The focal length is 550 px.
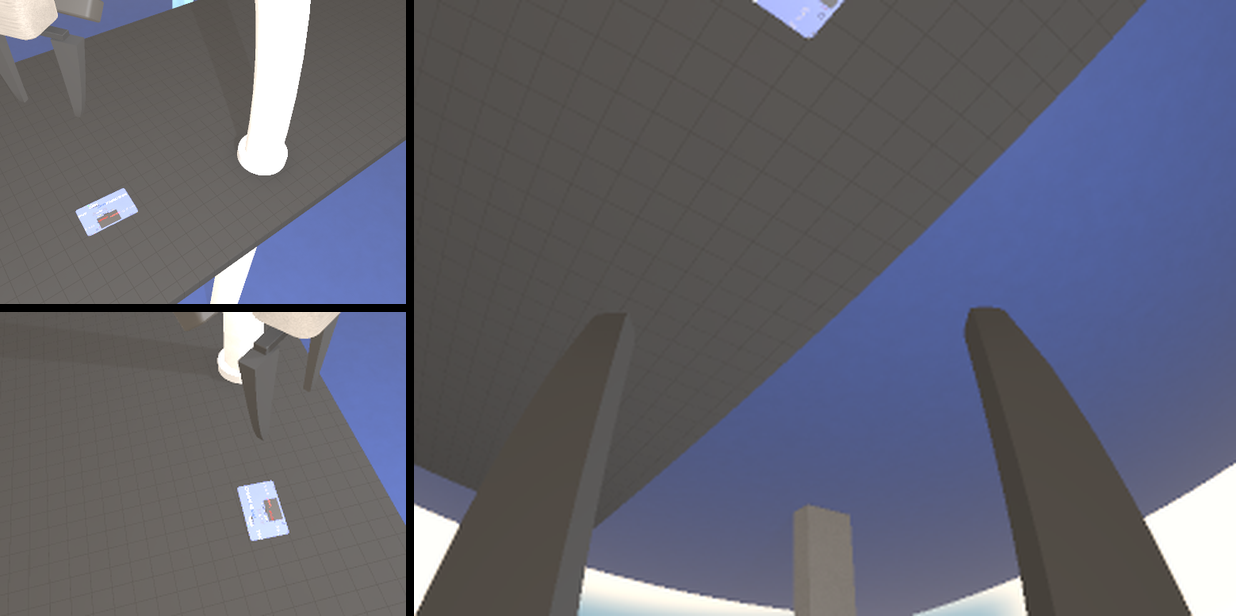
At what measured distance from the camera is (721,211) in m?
0.375

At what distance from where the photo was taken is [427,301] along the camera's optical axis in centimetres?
42.5

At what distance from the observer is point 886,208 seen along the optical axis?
1.254 ft

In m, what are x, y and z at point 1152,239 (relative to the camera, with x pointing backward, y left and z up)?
(-1.610, -1.106, 0.205)

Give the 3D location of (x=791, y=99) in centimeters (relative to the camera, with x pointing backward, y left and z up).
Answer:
(-31.7, 2.0, 12.8)

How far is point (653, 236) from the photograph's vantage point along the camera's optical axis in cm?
38.8

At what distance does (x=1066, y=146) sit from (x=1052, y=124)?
0.092 metres

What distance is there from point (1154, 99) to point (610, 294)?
1.469 metres

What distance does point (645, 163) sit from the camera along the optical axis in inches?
13.50

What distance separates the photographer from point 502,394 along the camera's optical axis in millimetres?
532

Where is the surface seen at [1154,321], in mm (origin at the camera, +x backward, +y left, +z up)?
(-1925, -1321, -83)

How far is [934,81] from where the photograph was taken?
31.3cm

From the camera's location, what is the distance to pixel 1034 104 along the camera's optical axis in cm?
32.6

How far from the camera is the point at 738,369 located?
505mm
